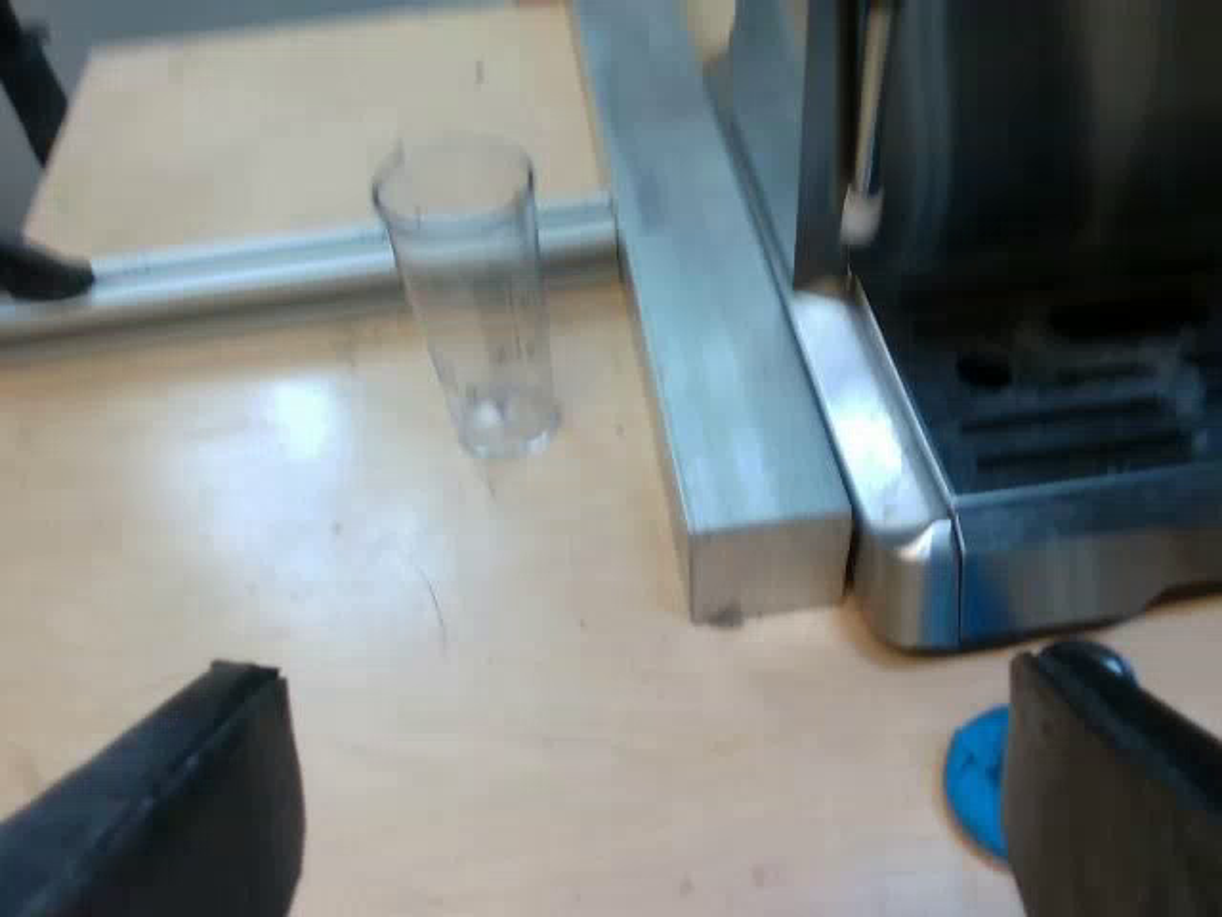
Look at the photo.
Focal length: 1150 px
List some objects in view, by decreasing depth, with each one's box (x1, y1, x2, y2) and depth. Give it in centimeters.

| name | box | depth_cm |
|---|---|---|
| metal rectangular bar | [0, 197, 619, 344] | 56.1 |
| clear plastic cup | [372, 136, 559, 458] | 44.1 |
| silver espresso machine | [708, 0, 1222, 650] | 41.9 |
| metal rectangular bar | [575, 0, 852, 621] | 39.4 |
| blue round object | [943, 705, 1010, 860] | 36.3 |

